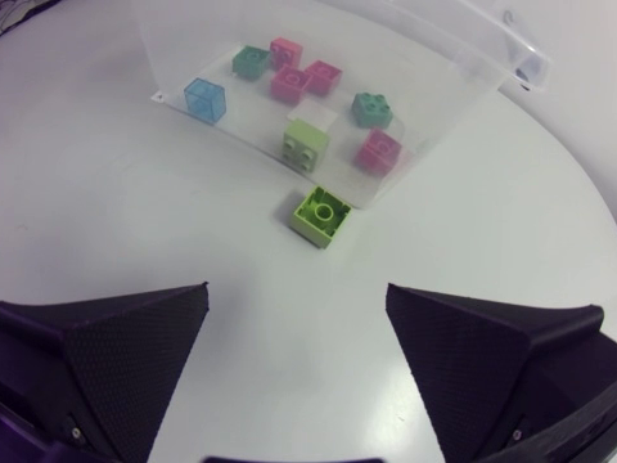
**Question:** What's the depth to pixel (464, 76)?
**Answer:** It's 9.7 cm away.

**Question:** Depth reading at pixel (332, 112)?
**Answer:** Around 16.2 cm.

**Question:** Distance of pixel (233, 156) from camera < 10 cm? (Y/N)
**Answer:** N

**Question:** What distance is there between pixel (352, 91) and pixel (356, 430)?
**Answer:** I get 21.0 cm.

